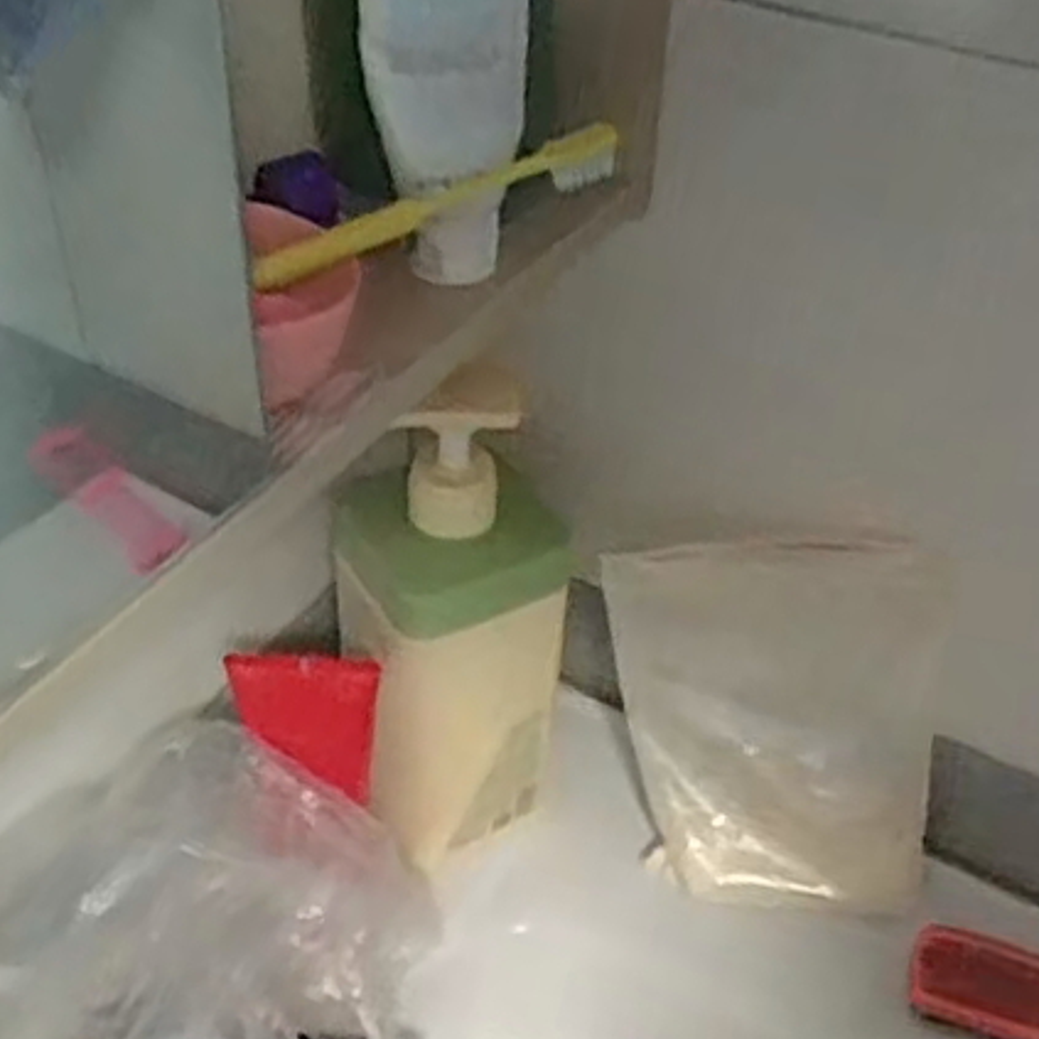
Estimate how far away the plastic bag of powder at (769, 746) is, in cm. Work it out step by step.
Edges: (769, 537), (769, 900)
Actual size ≈ 15.9 cm
Apparent size = 900 - 537 = 363 px
Focal length ≈ 1400 px
Distance = focal length × actual size / apparent size = 1400 × 15.9 / 363 = 61.3 cm
